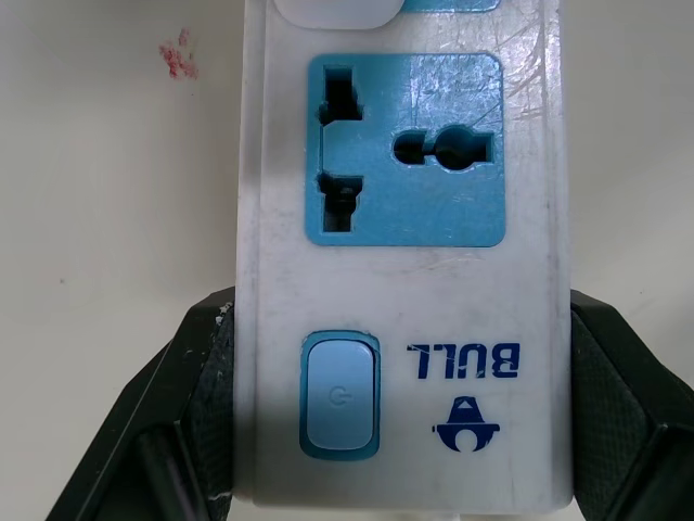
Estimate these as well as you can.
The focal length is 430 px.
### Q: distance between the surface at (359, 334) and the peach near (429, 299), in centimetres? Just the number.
not found

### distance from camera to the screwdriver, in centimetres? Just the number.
screwdriver not found

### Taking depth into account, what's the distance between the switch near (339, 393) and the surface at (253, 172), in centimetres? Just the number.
4.1

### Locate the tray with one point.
not in frame

